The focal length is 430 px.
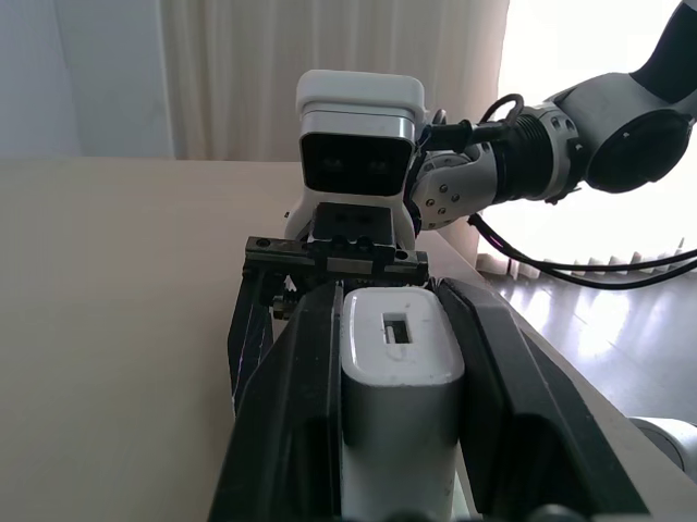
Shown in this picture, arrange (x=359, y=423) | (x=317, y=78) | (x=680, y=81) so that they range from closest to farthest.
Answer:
1. (x=359, y=423)
2. (x=317, y=78)
3. (x=680, y=81)

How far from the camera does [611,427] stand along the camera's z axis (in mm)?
181

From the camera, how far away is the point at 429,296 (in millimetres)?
93

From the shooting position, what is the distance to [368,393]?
0.069m

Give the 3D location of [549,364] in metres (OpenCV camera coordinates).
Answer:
(0.032, 0.016, 0.067)

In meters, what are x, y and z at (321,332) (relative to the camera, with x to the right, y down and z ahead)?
(-0.005, 0.012, 0.075)

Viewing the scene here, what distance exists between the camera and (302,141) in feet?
0.490

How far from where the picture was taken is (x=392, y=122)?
0.146 metres

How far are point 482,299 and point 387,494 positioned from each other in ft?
0.135

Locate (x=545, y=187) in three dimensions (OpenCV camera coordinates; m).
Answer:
(0.130, -0.050, 0.284)

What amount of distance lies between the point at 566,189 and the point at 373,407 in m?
0.276

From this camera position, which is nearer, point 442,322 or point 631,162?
point 442,322

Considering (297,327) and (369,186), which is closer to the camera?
(297,327)

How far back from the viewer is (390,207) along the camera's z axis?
0.602 ft

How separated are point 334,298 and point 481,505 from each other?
0.045 meters

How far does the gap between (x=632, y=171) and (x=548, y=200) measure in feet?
0.176

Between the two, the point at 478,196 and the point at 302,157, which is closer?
the point at 302,157

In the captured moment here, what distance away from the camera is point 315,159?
157 mm

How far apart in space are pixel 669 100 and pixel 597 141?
0.047 meters

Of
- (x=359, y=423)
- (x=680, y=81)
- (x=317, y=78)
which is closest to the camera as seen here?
(x=359, y=423)

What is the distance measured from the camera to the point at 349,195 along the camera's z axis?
176 millimetres

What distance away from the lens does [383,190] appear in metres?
0.173
